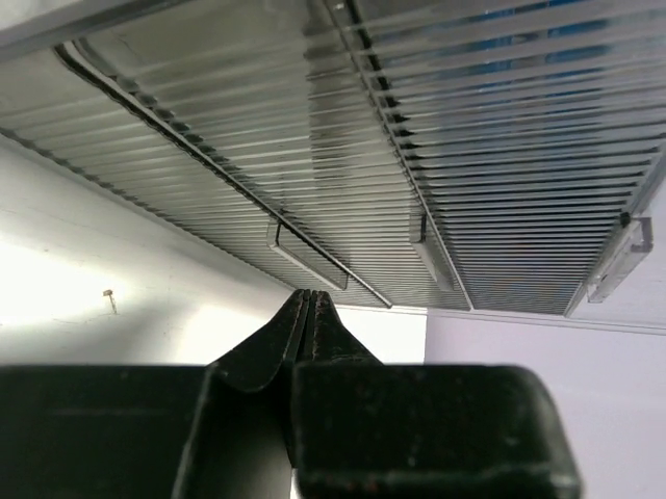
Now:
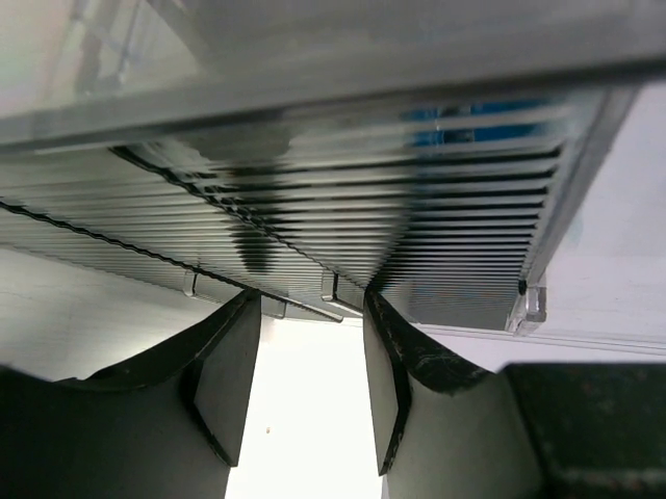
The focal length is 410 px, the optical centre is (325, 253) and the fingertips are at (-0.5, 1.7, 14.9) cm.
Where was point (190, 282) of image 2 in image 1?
[274, 232]
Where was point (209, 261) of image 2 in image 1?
[293, 195]
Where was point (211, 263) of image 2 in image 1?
[295, 200]
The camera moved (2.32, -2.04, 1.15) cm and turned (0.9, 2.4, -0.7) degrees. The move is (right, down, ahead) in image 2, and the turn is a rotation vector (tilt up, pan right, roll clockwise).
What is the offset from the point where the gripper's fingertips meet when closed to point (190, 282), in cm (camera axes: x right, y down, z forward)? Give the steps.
In image 1: (274, 232)
Lens distortion: small
Corrected for the turn = (274, 232) rotated by (-0.9, -2.4, 0.7) degrees = (257, 238)
Shift in x = 257 - 190 = 67 px
Pixels from centre = 257 - 325 = -68 px
Depth = (focal length * move right - pixels from centre * move ahead) / shift = (410 * 2.32 - (-68) * 1.15) / 67 = (951.2 - (-78.2)) / 67 = 1029.4 / 67 = 15.4 cm
Right of the camera = (x - centre x) * depth / focal length = (190 - 325) * 15.4 / 410 = -5.1 cm
Down from the camera = (y - centre y) * depth / focal length = (282 - 253) * 15.4 / 410 = 1.1 cm
Offset = (right, down, depth) - fingertips = (-5.1, 1.1, 15.4) - (-0.5, 1.7, 14.9) = (-4.6, -0.6, 0.5) cm
Between the fingers? maybe
